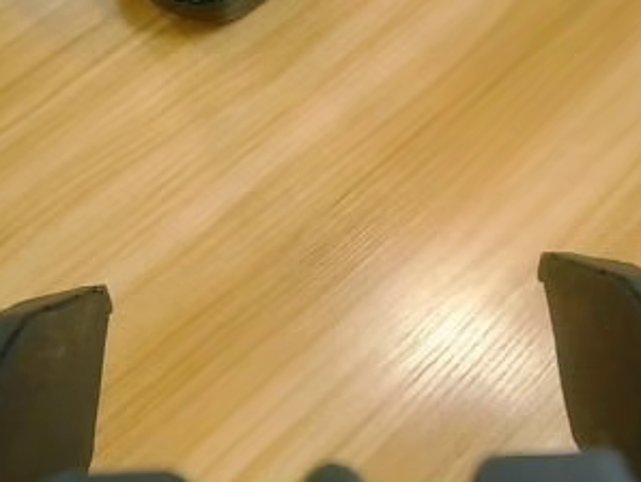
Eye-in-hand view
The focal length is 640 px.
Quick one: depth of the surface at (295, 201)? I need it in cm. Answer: 31.5 cm.
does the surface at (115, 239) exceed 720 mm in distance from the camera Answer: Nope.
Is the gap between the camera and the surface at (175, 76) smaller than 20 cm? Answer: Nope.
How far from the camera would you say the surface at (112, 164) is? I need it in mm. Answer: 308 mm.
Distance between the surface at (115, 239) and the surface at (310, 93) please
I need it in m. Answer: 0.123 m.
